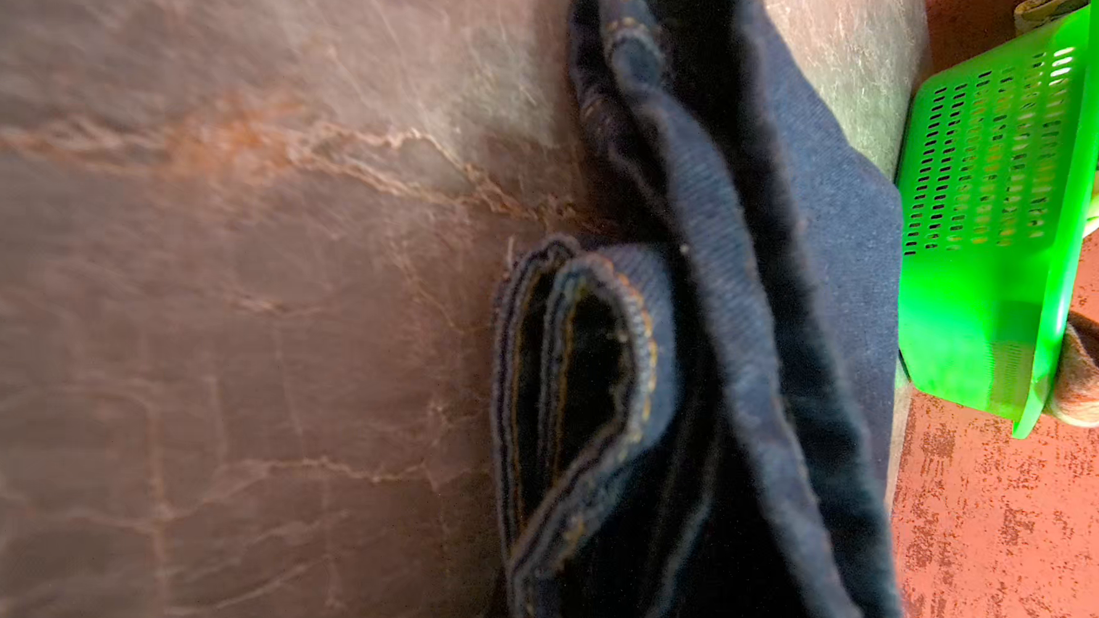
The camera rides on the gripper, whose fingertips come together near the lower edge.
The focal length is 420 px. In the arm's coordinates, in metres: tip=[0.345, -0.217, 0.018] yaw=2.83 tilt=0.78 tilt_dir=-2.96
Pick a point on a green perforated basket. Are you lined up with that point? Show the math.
Green perforated basket: pixel (1005, 121)
Going straight down, the gripper lands at: (505, 571)
Offset right in the image ≈ 0.393 m
Offset up in the image ≈ 0.175 m
Image right, in the arm's axes = (cos(yaw), sin(yaw)) = (cos(2.83), sin(2.83)) = (-0.952, 0.307)
Image up, in the arm's axes = (-sin(yaw), cos(yaw)) = (-0.307, -0.952)
Move = offset right × image right + offset up × image up = 0.393 × (-0.952, 0.307) + 0.175 × (-0.307, -0.952) = (-0.428, -0.046) m
Goal = tip + move = (0.345, -0.217) + (-0.428, -0.046) = (-0.083, -0.263) m
Distance to move = √((-0.428)² + (-0.046)²) = 0.430 m
Lined up (within 0.02 m)? 0.430 ≥ 0.02, so no
